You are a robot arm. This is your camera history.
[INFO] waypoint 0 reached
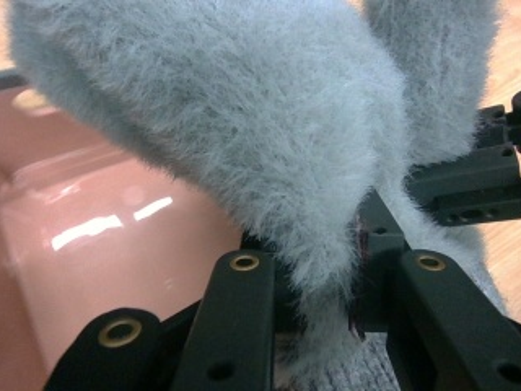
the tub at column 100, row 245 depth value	262 millimetres.
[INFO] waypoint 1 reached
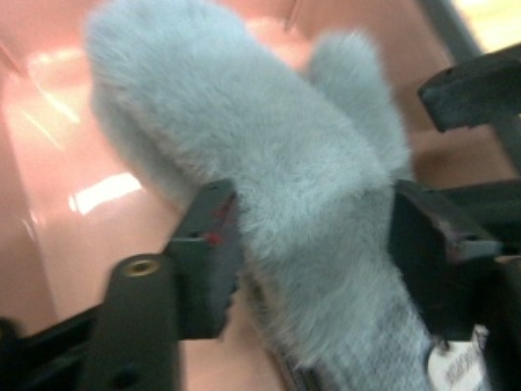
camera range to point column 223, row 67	117 millimetres.
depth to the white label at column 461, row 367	92 millimetres.
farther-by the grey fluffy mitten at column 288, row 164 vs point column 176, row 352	48 millimetres.
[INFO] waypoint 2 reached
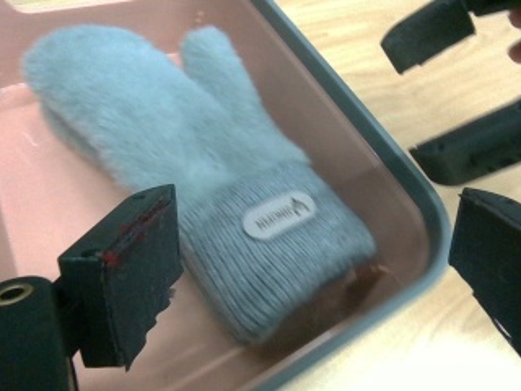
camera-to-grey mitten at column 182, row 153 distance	179 millimetres.
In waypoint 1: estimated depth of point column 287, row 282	94 millimetres.
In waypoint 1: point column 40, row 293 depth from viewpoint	155 millimetres.
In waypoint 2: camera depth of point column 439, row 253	146 millimetres.
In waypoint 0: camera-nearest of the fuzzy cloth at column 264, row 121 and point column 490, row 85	The fuzzy cloth at column 264, row 121.
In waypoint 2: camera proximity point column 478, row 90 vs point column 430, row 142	Point column 430, row 142.
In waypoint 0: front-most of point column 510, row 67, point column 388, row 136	Point column 388, row 136.
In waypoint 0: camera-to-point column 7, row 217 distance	259 millimetres.
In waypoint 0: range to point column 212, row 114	73 millimetres.
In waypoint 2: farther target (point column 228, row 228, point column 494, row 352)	Point column 494, row 352.
